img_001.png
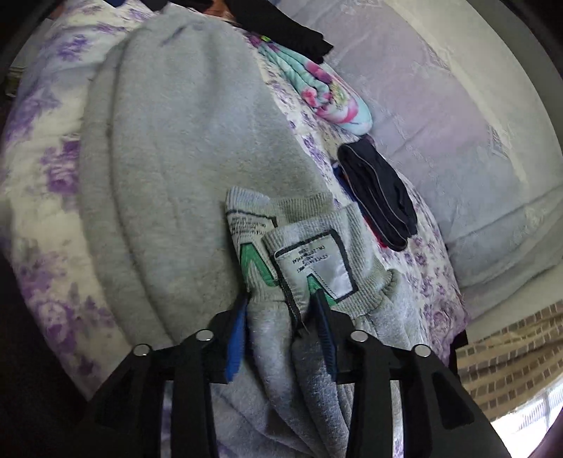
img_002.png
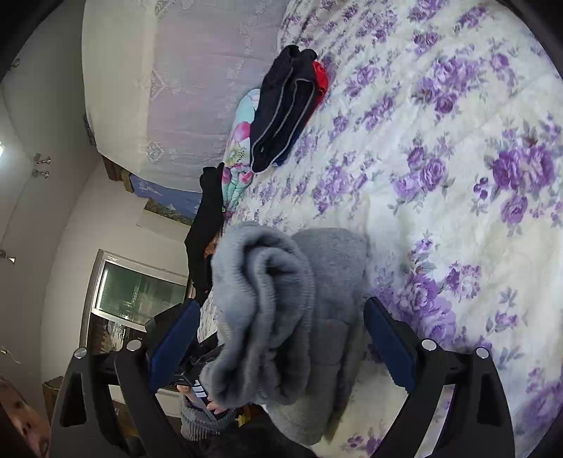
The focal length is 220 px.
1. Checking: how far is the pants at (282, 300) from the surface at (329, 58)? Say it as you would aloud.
fifty-one centimetres
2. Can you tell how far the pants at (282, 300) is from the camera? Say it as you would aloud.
eleven centimetres
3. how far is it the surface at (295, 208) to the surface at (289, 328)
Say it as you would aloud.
twenty-two centimetres
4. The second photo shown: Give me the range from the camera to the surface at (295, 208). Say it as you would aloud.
thirty-one centimetres
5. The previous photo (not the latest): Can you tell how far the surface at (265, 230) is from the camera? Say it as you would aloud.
thirteen centimetres
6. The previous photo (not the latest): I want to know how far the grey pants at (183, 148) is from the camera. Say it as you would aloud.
twelve centimetres
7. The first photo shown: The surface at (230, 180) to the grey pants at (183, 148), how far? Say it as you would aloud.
four centimetres
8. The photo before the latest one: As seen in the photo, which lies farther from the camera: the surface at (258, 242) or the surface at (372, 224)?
the surface at (372, 224)
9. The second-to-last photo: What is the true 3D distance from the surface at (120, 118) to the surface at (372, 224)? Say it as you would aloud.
forty-five centimetres
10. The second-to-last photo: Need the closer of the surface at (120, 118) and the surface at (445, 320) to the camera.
the surface at (120, 118)
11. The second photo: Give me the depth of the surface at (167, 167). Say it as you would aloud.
one hundred twenty-one centimetres
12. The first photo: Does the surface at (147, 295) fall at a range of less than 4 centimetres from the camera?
no
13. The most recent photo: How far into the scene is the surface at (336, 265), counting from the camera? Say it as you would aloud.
fourteen centimetres
